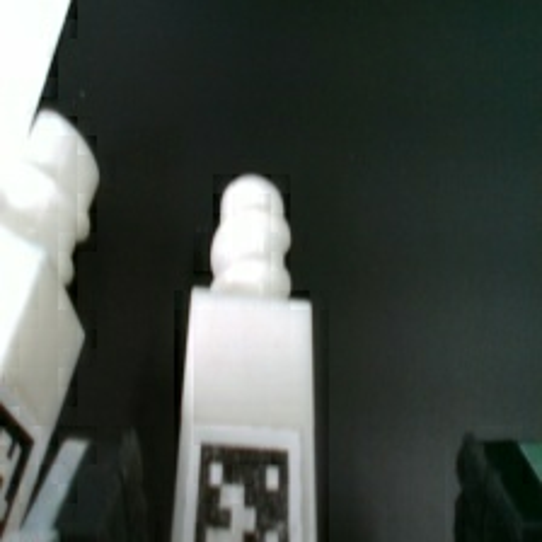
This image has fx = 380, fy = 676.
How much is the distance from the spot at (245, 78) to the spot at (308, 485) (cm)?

10.3 cm

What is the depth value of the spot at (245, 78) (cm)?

15.6 cm

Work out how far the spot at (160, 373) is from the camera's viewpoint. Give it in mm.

117 mm

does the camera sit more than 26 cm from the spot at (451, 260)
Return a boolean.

false

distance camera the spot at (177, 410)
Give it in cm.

11.5 cm

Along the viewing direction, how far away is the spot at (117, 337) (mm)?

119 mm

